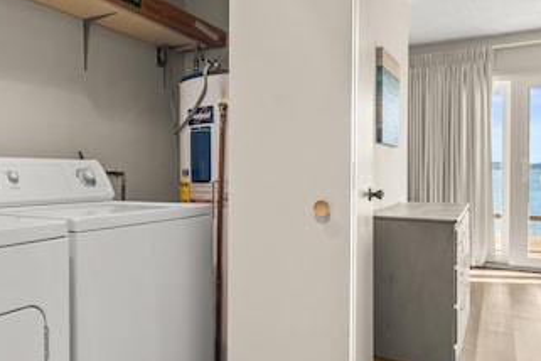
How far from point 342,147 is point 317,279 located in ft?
1.29

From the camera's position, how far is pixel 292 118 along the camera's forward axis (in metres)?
1.51

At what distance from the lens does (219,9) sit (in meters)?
2.88

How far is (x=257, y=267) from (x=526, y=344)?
246cm

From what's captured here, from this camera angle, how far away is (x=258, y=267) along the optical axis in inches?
61.5

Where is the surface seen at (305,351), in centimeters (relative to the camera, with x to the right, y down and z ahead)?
(9, 51, 150)

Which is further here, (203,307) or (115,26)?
(115,26)

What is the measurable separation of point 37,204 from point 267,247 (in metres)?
0.89

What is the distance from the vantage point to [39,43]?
193 cm

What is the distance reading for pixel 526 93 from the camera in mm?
5604

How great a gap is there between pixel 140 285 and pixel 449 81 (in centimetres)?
505

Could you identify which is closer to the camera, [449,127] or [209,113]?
[209,113]

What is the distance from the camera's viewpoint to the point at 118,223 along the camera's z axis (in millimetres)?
1324

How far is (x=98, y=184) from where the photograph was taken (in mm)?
2006

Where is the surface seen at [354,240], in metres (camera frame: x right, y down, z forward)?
(0.23, 0.17, 1.48)

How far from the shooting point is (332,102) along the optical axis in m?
1.46

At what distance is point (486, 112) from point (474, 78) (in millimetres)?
379

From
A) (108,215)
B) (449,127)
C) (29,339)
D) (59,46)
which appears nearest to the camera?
(29,339)

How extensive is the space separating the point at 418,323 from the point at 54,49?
237 cm

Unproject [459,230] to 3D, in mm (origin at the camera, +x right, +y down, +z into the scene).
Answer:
(984, 267, 2888)

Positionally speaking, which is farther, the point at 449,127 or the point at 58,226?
the point at 449,127

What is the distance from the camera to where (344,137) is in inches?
57.1

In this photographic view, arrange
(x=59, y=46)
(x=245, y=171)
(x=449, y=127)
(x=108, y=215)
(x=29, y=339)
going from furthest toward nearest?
(x=449, y=127)
(x=59, y=46)
(x=245, y=171)
(x=108, y=215)
(x=29, y=339)
